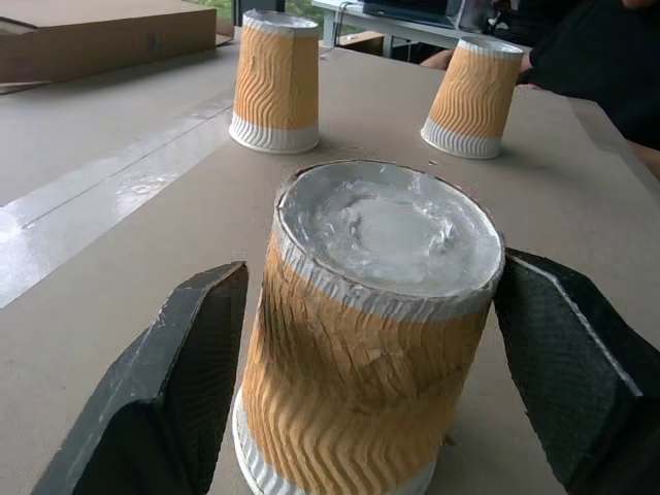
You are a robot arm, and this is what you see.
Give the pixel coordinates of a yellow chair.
not in this picture
